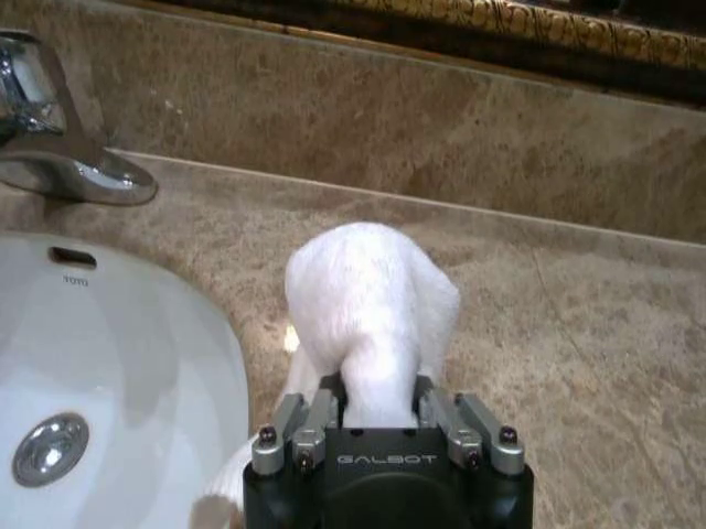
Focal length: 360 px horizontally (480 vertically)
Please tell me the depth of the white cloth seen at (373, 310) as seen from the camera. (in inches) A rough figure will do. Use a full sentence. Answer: Relative to the camera, the white cloth seen at (373, 310) sits at a depth of 7 in.
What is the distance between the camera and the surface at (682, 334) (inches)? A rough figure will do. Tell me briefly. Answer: The depth of the surface at (682, 334) is 13 in.
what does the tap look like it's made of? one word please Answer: metal
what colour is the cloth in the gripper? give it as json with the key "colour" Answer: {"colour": "white"}
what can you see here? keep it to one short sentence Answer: a sink with a drain, a faucet, a stone-look countertop, and a gripper holding a cloth.
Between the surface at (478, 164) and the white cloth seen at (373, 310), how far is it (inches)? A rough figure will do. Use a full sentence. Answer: The estimated distance from the surface at (478, 164) to the white cloth seen at (373, 310) is 11 in.
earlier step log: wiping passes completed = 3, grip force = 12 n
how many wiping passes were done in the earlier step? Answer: 3 passes
